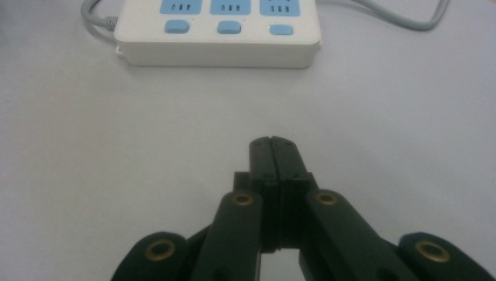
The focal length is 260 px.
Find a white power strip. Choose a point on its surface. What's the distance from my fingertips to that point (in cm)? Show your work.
Where the fingertips would meet: pixel (267, 155), depth ≈ 11.2 cm
White power strip: pixel (243, 33), depth ≈ 20.3 cm
Forward = object depth − fingertip depth = 20.3 − 11.2 = 9.1 cm
Right of the fingertips ≈ -1.2 cm
Down from the fingertips ≈ -9.2 cm
Straight-line distance = √(forward² + right² + down²) = √(9.1² + (-1.2)² + (-9.2)²) = 13.0 cm
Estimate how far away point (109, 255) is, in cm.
15.5
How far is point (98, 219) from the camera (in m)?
0.16
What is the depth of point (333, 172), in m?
0.18
